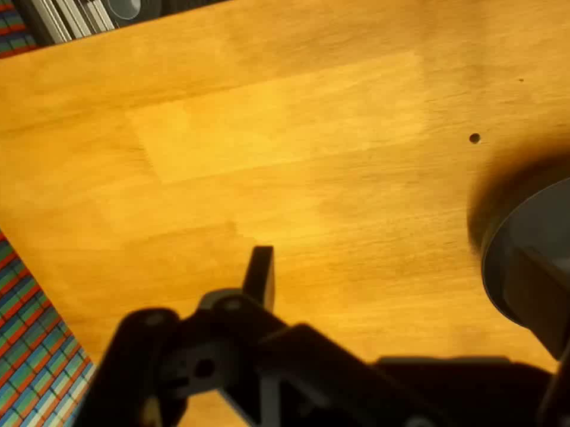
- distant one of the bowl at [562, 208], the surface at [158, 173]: The surface at [158, 173].
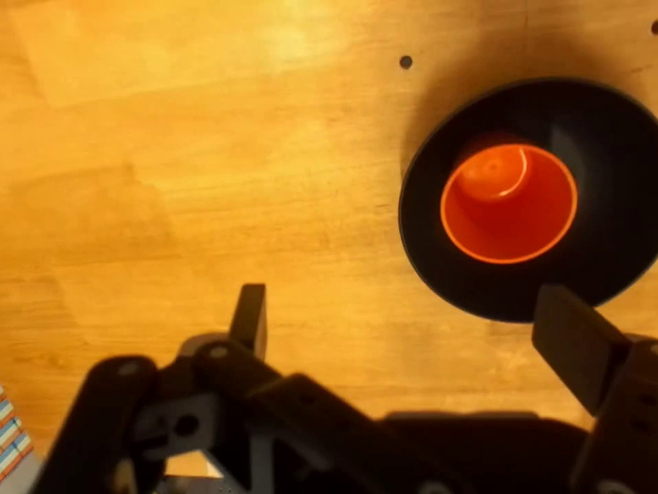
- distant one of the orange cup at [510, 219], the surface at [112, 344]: The surface at [112, 344].
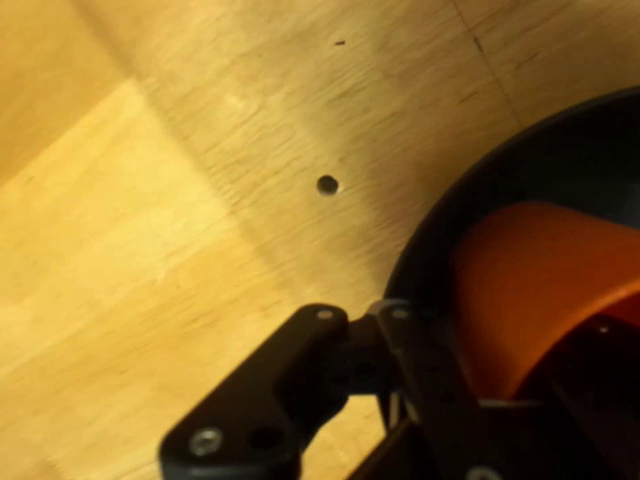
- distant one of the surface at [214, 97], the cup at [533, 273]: The surface at [214, 97].
